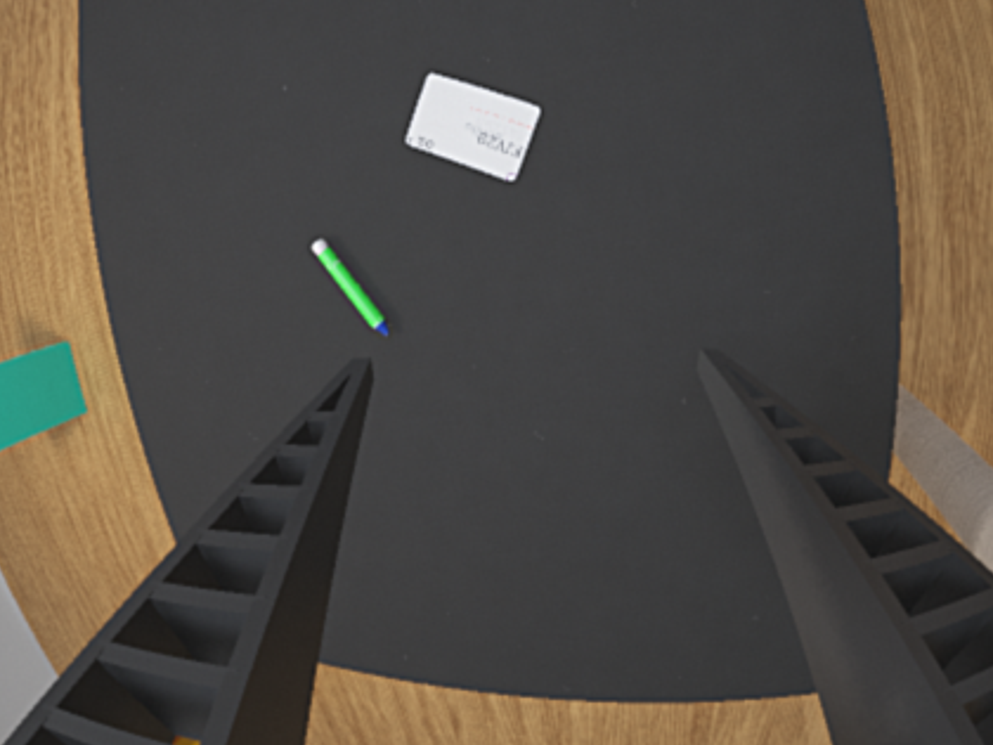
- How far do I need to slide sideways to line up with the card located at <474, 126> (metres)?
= 0.019 left
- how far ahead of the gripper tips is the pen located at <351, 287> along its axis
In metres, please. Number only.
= 0.285
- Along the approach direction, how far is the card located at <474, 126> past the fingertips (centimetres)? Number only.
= 29.8
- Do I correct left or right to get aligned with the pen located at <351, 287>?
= left
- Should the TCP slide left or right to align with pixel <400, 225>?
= left
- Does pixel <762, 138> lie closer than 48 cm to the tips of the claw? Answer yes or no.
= yes
